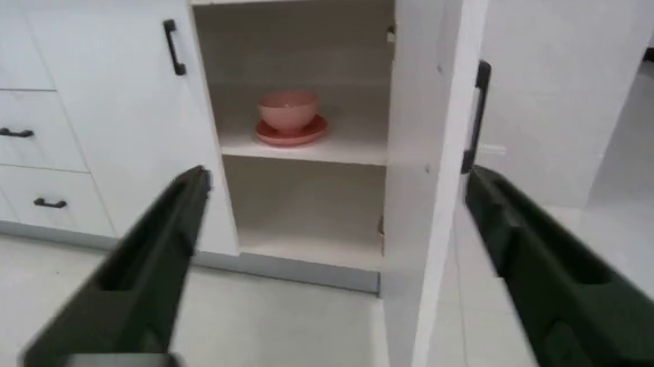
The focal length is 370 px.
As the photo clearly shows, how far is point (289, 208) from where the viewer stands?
3.581 feet

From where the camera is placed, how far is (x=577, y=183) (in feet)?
4.646

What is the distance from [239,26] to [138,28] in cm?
51.1

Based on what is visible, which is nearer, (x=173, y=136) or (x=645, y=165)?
(x=173, y=136)

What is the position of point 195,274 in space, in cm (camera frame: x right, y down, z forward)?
(-38.0, 26.4, 106.2)

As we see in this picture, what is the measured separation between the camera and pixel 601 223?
1.312 metres

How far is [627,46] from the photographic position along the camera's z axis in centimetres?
114.2

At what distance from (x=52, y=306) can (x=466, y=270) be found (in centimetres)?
114.4

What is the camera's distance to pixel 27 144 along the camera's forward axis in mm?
971

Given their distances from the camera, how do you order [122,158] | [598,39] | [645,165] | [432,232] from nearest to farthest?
[432,232] < [122,158] < [598,39] < [645,165]

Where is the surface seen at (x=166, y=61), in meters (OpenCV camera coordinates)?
(-0.319, -0.243, 0.733)

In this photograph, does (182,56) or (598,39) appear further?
(598,39)

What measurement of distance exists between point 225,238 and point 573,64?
118.7 cm

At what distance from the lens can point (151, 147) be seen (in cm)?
85.3

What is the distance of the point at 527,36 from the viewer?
3.880 ft

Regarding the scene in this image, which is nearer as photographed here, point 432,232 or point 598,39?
point 432,232

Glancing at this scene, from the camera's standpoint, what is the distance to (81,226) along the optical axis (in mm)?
1085

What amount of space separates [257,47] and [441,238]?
104.9cm

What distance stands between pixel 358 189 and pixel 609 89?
2.873 feet

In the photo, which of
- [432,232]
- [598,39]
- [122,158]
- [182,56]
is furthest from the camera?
[598,39]

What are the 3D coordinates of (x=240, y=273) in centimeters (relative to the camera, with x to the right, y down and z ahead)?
(-24.6, 25.8, 105.7)

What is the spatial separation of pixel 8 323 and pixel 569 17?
5.906ft

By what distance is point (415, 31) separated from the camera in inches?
17.04
